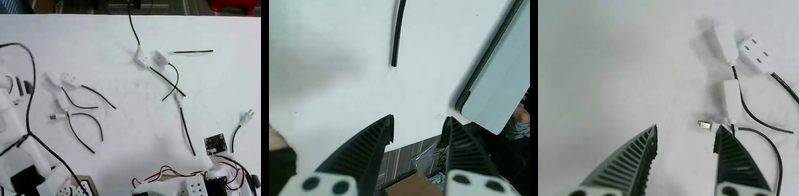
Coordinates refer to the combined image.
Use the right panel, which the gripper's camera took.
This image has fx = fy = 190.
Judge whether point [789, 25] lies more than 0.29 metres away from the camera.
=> nope
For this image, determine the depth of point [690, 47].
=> 24.2 centimetres
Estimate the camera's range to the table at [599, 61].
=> 25.4 centimetres
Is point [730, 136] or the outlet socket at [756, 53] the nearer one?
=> point [730, 136]
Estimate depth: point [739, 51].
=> 23.5 centimetres
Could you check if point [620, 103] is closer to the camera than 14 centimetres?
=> nope
